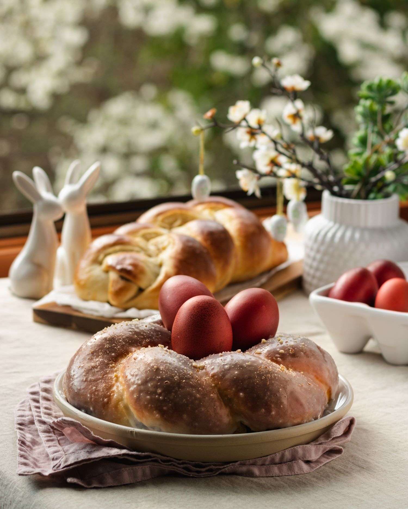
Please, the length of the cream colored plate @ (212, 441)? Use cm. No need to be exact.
Approximately 23 cm.
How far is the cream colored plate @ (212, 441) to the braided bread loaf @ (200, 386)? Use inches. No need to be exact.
Best guess: 2 in.
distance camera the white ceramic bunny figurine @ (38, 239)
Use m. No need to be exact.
Around 1.36 m.
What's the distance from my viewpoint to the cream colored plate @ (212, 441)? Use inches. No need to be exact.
Estimated at 31 in.
